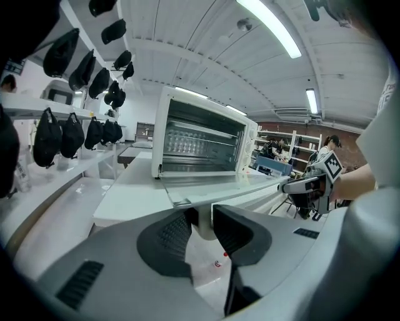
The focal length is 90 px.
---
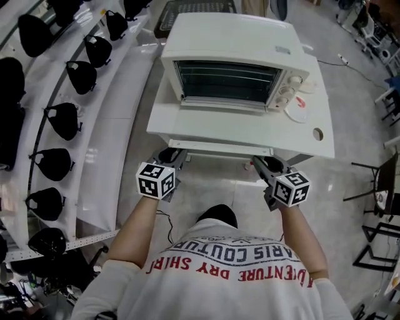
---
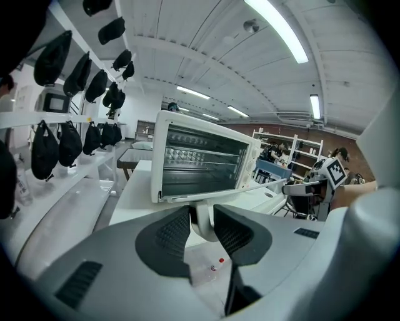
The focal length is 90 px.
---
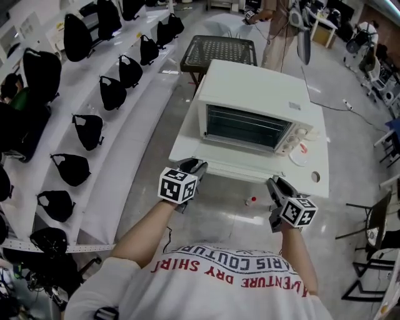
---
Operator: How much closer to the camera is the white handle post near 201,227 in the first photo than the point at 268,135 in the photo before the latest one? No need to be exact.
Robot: 3.4 meters.
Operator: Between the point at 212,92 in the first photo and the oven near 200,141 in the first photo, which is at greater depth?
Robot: The point at 212,92 in the first photo.
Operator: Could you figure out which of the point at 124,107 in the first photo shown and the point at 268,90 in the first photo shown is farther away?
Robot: The point at 124,107 in the first photo shown.
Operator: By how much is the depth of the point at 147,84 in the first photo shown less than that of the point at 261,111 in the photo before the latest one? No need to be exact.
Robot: 0.7 meters.
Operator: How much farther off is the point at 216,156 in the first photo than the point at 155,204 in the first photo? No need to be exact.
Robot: Approx. 0.4 meters.
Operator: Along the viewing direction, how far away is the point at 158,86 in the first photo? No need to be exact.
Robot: Approx. 3.1 meters.
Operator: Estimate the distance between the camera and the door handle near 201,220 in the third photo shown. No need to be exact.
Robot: Approx. 0.1 meters.
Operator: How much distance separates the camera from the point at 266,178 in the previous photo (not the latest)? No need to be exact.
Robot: Approx. 2.4 meters.
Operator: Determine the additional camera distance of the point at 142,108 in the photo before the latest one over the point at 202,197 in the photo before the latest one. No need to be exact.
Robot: Approx. 3.4 meters.
